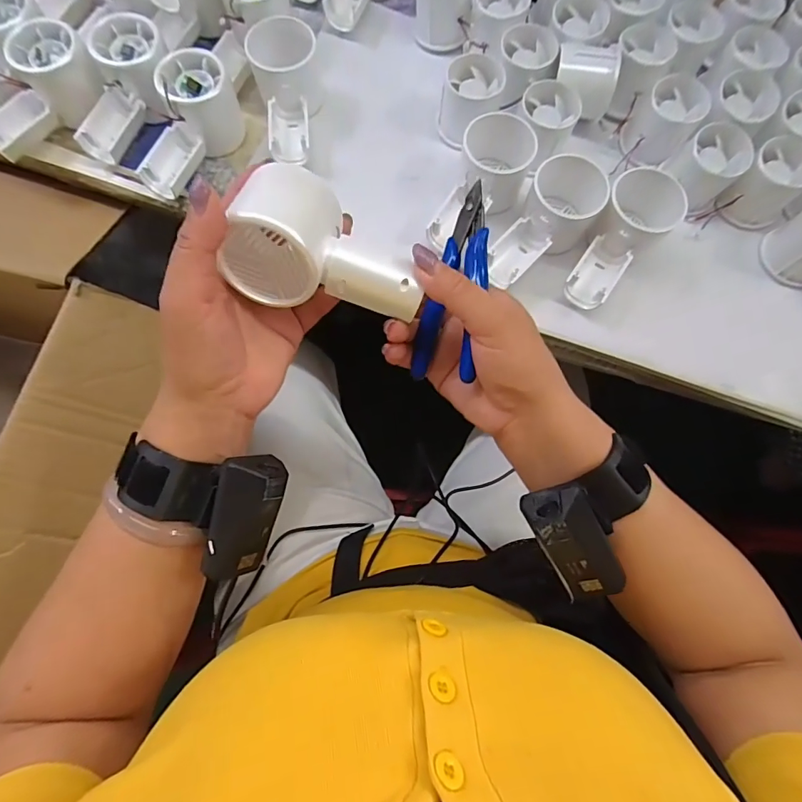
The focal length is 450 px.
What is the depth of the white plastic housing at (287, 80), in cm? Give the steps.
Opposite edges: (277, 15), (292, 163)
True size ≈ 13.2 cm
Size in pixels = sqrt((292 - 277)^2 + (163 - 15)^2) = 149 px
Depth = focal length * true size / size in pixels = 450 * 13.2 / 149 = 39.9 cm
